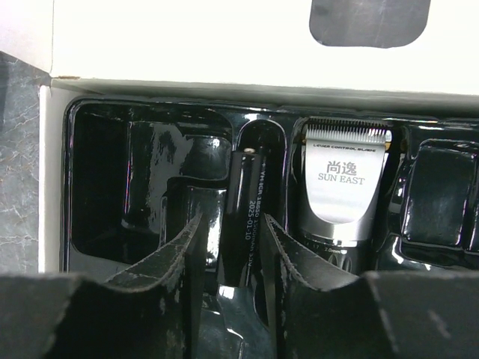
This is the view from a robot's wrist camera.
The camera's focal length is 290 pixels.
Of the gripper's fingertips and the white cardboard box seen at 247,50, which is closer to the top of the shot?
the white cardboard box seen at 247,50
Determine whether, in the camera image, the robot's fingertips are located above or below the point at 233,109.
below
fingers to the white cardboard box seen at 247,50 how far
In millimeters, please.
82 mm
